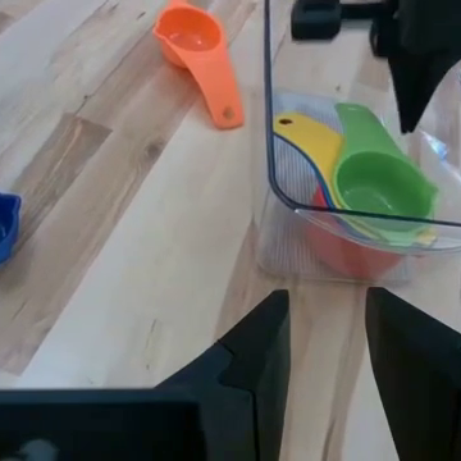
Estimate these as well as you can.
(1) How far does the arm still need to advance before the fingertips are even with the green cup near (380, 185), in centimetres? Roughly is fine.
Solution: 20 centimetres forward.
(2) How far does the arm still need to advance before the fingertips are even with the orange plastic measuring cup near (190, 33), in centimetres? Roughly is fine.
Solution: 34 centimetres forward.
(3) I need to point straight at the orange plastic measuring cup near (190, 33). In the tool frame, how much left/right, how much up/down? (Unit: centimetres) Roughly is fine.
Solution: It's 11 centimetres left and 10 centimetres up in the gripper's frame.
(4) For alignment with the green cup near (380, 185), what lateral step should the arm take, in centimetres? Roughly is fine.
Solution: Close to 6 centimetres right.
